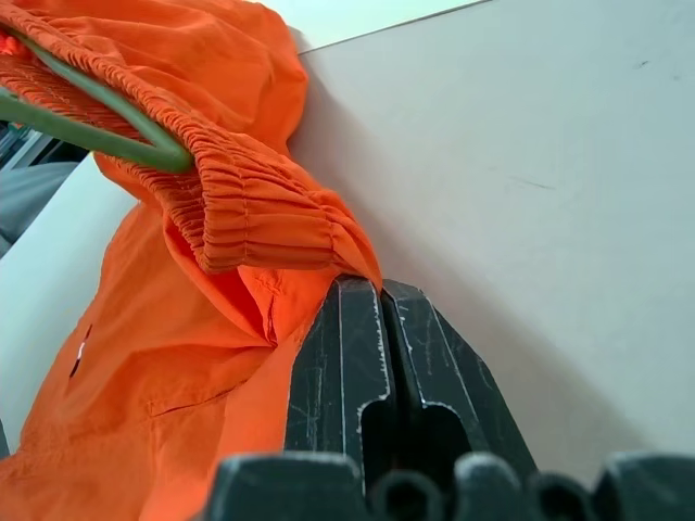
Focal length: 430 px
which is nearer, the spot at pixel (x=493, y=407) or the spot at pixel (x=270, y=343)
Answer in a sentence.
Answer: The closer one is the spot at pixel (x=493, y=407).
which is nearer, the spot at pixel (x=682, y=380) or the spot at pixel (x=140, y=462)
Answer in a sentence.
Answer: The closer one is the spot at pixel (x=682, y=380).
which is nearer, the spot at pixel (x=37, y=128) or the spot at pixel (x=248, y=361)
Answer in a sentence.
Answer: The closer one is the spot at pixel (x=37, y=128).
Depth to the spot at pixel (x=239, y=335), please. Tell me briefly.
Answer: Somewhere near 0.173 meters.
Straight-line distance, the spot at pixel (x=682, y=380) to the spot at pixel (x=270, y=343)? Tell me briefly.
Answer: roughly 0.121 meters
